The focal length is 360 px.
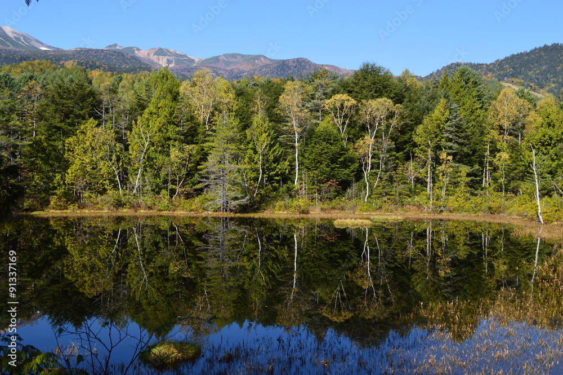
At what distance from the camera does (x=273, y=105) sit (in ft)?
206

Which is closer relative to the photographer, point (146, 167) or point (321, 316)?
point (321, 316)

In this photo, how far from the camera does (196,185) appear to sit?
4812 cm

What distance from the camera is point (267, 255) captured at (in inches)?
893

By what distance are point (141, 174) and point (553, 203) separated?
47.9 metres

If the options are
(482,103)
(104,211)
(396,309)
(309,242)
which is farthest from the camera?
(482,103)

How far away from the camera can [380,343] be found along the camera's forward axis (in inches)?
408

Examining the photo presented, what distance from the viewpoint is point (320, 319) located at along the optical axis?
40.5 feet

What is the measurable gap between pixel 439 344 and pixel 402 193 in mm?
41540

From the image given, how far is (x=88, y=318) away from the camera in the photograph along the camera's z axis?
11773 mm

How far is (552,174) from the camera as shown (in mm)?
46031

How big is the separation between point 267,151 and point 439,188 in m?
24.2

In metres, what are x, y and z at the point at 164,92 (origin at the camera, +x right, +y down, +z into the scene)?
(-17.59, -14.18, 54.56)

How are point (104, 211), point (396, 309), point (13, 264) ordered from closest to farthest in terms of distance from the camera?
point (396, 309) → point (13, 264) → point (104, 211)

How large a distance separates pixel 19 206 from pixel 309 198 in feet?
111

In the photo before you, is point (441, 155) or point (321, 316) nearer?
point (321, 316)

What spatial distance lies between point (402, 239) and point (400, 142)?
3114 cm

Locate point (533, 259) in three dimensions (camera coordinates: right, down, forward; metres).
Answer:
(14.97, 4.28, 21.62)

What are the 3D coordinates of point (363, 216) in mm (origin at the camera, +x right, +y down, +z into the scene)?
(10209, 3554, 45062)

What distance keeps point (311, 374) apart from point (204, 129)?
4610 centimetres

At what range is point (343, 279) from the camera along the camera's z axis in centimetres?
1745

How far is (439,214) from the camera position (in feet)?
154

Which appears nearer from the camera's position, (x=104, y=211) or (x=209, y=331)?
(x=209, y=331)
